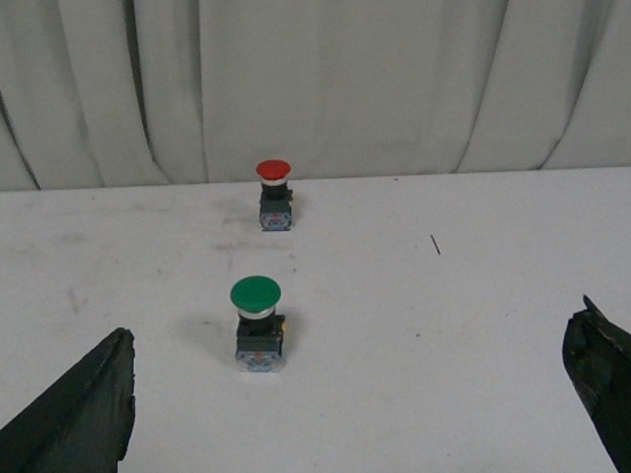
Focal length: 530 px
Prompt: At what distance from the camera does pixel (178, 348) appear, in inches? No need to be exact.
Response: 18 in

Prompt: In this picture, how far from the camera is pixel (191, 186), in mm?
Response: 702 mm

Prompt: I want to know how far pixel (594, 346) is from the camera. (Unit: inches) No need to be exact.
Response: 4 in

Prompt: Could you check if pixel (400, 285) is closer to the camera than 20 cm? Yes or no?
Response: no

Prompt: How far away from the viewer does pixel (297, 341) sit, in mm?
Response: 467 mm

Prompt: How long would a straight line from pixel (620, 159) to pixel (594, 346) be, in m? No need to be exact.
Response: 0.74 m

